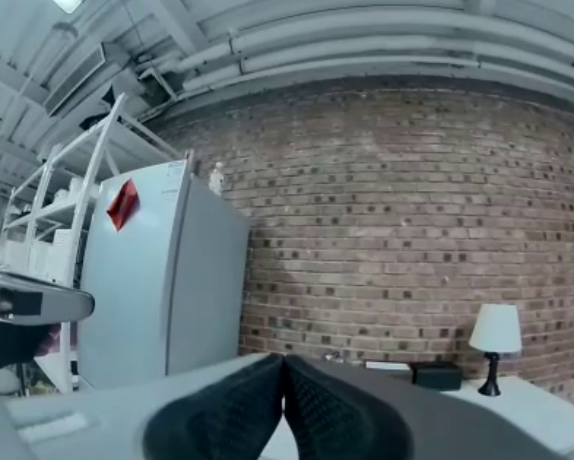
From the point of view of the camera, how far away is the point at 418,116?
3.734 feet

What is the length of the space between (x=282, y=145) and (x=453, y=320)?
4.316ft

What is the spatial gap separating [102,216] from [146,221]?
0.950ft

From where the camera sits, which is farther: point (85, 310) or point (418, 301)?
point (418, 301)

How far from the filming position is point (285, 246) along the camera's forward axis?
1.147 m

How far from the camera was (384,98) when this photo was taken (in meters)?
1.230

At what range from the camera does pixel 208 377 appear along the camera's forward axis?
7.2 centimetres

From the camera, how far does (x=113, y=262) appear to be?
0.649m

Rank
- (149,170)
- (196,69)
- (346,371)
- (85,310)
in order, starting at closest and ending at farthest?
(346,371), (85,310), (149,170), (196,69)

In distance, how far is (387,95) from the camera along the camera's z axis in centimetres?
123.0

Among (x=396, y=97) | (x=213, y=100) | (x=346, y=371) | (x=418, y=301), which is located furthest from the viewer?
(x=213, y=100)

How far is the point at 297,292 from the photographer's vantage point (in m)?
1.066

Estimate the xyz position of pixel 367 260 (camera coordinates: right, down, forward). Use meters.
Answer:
(0.383, 0.143, 1.016)

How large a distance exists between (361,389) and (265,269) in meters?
1.096

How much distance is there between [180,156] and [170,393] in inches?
61.47

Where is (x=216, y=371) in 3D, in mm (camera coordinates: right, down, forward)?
(-29, 58, 78)

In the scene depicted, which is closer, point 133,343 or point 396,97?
point 133,343

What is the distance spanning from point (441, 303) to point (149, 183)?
50.98 inches

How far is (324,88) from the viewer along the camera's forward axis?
137.2 cm

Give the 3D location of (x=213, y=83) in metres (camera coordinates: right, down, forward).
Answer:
(-0.513, -1.047, 1.395)

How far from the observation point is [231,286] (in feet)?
3.183

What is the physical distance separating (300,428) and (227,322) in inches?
36.90

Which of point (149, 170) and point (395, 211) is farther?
point (395, 211)
